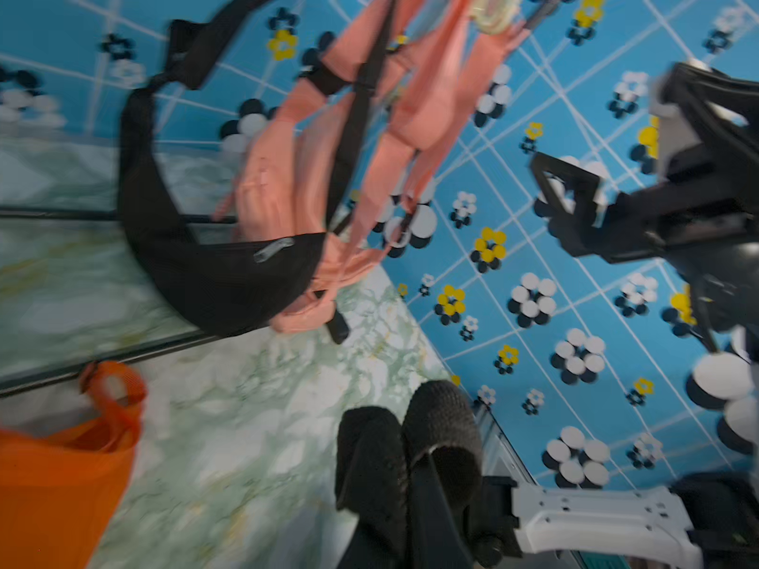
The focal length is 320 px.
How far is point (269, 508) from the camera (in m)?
0.377
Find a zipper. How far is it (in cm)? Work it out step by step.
Pixel: (282, 243)
Endpoints: (254, 260), (291, 237)
Span in the image = √((291 − 254)² + (260 − 237)²) = 44 px
Physical span ≈ 4.3 cm
Distance = focal length × physical span / span in the image = 320 × 4.3 / 44 = 31.3 cm
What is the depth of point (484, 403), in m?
0.804
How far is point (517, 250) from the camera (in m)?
0.711
